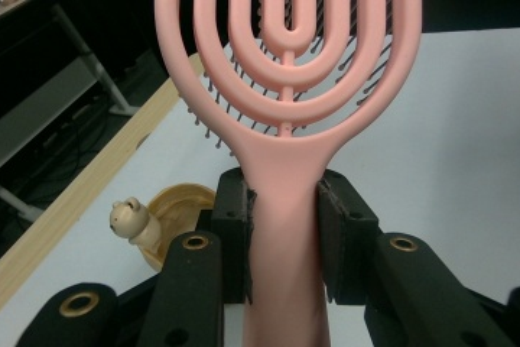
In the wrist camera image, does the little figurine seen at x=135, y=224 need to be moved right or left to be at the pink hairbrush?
Right.
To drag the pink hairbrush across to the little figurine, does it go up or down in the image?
Down.
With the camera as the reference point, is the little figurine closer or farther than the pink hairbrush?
Farther.
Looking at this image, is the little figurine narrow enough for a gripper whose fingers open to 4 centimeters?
Yes.
